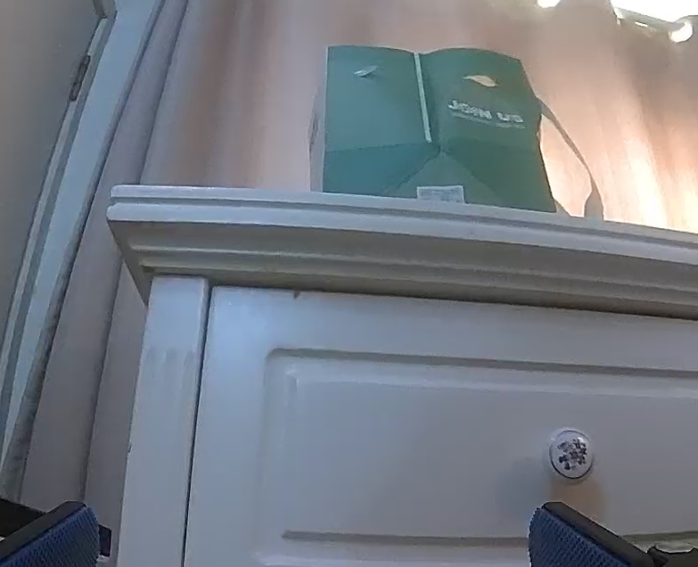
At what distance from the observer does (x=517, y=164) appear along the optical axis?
477mm

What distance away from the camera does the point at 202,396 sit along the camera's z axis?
34.7cm

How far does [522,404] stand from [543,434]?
2.1cm

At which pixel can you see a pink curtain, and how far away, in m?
[650,119], 1.122 m

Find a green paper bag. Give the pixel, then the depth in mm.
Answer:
(429,132), 478 mm

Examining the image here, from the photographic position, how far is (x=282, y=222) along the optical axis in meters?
0.361

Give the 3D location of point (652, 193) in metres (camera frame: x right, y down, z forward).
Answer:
(0.486, -0.153, 0.988)

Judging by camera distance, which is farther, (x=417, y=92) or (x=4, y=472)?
(x=4, y=472)

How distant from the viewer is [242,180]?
38.44 inches

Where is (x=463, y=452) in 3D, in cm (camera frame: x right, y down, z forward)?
(6.2, 8.9, 34.4)

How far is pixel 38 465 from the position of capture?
73.7 centimetres

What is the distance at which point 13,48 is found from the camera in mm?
827

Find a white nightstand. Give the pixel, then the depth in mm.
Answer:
(481, 279), 378 mm

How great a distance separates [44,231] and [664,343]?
0.893 metres

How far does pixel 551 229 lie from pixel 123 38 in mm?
1058

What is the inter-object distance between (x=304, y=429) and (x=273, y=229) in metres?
0.109

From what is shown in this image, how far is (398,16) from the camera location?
3.833 feet

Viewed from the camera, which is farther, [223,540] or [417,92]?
[417,92]

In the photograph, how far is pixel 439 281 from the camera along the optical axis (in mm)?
377

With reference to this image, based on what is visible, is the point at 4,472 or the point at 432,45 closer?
the point at 4,472
